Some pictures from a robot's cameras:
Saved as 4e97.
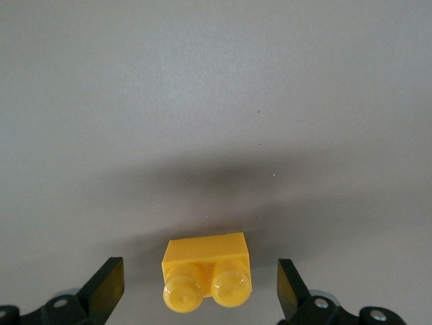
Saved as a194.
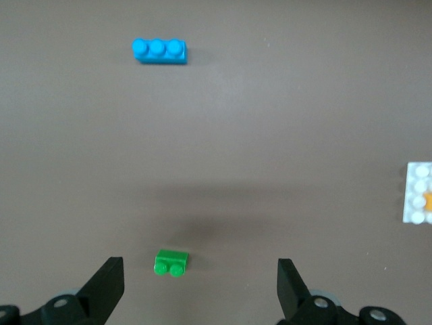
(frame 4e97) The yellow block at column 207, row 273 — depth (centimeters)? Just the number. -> 18.6
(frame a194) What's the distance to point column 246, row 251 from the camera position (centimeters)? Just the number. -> 56.6
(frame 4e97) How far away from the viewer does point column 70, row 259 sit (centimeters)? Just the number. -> 21.7
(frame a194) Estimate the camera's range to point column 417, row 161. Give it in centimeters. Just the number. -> 53.3
